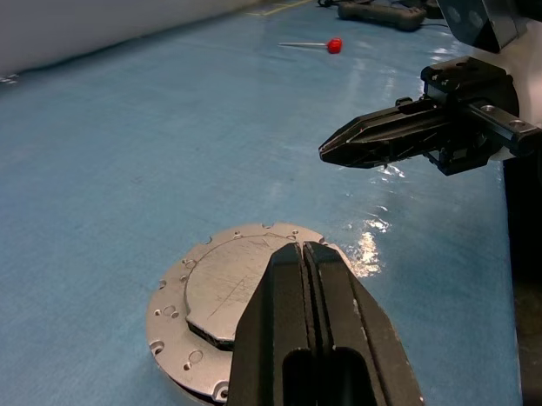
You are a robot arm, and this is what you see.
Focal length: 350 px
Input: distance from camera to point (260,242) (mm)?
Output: around 163 mm
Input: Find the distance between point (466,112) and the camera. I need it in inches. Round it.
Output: around 7 in
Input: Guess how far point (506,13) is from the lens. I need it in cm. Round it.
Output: around 16 cm
